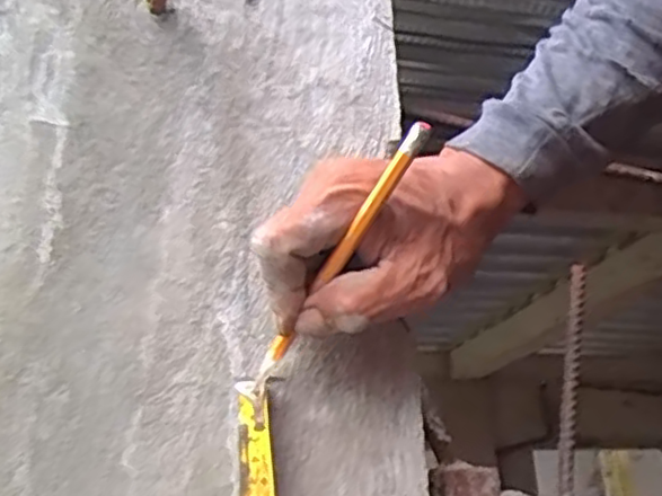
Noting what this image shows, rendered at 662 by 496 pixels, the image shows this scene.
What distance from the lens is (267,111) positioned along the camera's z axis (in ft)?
1.488

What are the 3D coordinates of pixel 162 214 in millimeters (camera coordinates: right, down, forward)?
(-94, -19, 415)

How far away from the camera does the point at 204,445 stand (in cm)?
37.3

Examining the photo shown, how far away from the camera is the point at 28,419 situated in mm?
359

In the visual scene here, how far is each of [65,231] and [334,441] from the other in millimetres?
183

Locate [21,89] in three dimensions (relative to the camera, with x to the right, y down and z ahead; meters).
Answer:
(-0.179, -0.092, 0.426)

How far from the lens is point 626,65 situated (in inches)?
15.52

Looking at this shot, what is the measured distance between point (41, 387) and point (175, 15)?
0.798ft

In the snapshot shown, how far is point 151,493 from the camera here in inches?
14.15

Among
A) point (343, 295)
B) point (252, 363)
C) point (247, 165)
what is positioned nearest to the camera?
point (343, 295)

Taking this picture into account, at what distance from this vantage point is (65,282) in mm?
388

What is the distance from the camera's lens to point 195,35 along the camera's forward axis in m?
0.464

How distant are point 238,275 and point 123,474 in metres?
0.119

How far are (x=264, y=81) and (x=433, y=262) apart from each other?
7.03 inches

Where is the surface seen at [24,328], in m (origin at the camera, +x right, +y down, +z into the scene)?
(-0.157, 0.041, 0.376)

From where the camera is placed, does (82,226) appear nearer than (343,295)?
No

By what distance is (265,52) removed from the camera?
1.545 ft

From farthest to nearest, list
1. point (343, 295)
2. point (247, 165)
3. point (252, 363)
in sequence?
point (247, 165) → point (252, 363) → point (343, 295)

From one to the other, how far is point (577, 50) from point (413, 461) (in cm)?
23.7

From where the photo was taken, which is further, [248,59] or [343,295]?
[248,59]

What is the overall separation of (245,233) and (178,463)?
131mm

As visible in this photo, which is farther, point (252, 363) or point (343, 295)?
point (252, 363)

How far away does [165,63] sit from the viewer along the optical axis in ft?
1.485
